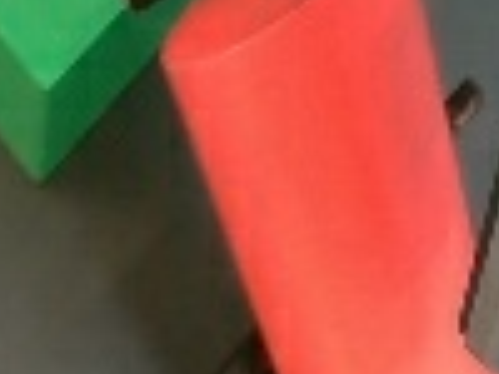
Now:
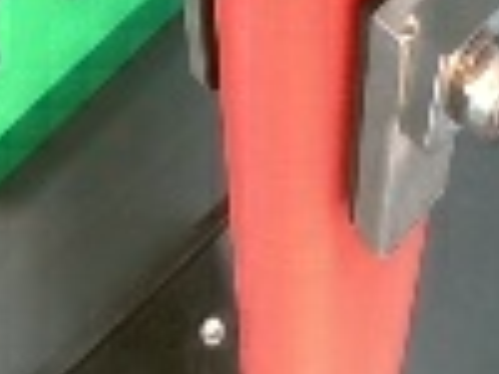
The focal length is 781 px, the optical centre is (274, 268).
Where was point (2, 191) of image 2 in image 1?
[64, 176]
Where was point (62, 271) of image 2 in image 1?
[163, 284]
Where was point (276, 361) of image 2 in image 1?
moved
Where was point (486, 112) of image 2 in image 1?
moved
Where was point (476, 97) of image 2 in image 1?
moved
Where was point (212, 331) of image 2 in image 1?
hidden
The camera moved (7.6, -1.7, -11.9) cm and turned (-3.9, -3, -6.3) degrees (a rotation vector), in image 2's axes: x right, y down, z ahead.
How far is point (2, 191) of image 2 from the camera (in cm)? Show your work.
In image 1: (64, 176)
Lens distortion: small, but non-square pixels can throw off triangulation
Depth by eye ≈ 35.3 cm
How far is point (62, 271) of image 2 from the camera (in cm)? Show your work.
In image 1: (163, 284)
Lens distortion: small
Without the rotation = (163, 284) rotated by (3.9, 3, 6.3) degrees = (206, 221)
Parallax in x = 206 - 62 = 144 px
Pixels from centre = 206 - 274 = -68 px
Depth = (focal length × move right - pixels from centre × move ahead) / parallax = (781 × 7.6 - (-68) × (-11.9)) / 144 = (5935.6 - 809.2) / 144 = 5126.4 / 144 = 35.6 cm
